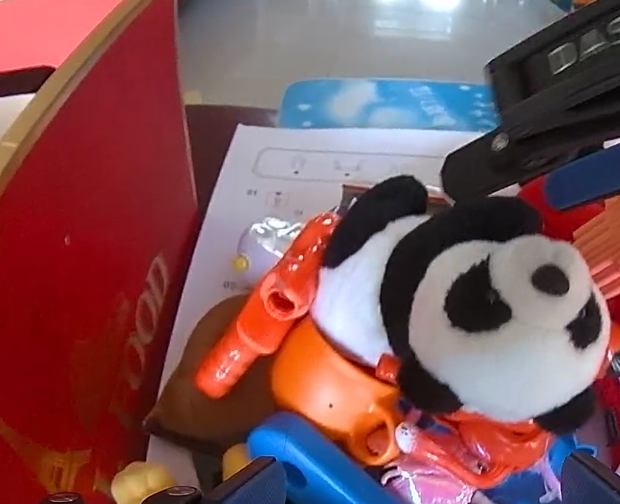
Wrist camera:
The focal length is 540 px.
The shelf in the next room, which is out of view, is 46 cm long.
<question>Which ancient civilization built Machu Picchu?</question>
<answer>The Inca civilization built Machu Picchu.</answer>
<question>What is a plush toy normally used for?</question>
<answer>It is normally used for play, cuddling and comfort.</answer>
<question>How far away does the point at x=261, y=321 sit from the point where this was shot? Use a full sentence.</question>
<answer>The depth of the point at x=261, y=321 is 25.6 centimetres.</answer>
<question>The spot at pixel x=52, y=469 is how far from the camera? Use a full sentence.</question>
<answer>The spot at pixel x=52, y=469 appears at a camera distance of 19.8 centimetres.</answer>
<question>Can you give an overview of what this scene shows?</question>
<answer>A black-and-white panda plush lies on a pile of colorful objects, including shiny orange and blue plastic items, with a printed white sheet beneath them. A red panel with lettering on it stands along the left side. Dark gripper parts reach in from the edges, and a pale, shiny floor is visible at the top.</answer>
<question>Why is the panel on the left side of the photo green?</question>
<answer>The panel on the left is not green; it is red.</answer>
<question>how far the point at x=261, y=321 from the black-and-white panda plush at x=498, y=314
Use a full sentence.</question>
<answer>Measured in 3D, the distance from the point at x=261, y=321 to the black-and-white panda plush at x=498, y=314 is 12.7 centimetres.</answer>
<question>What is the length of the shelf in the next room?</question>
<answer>46 cm</answer>
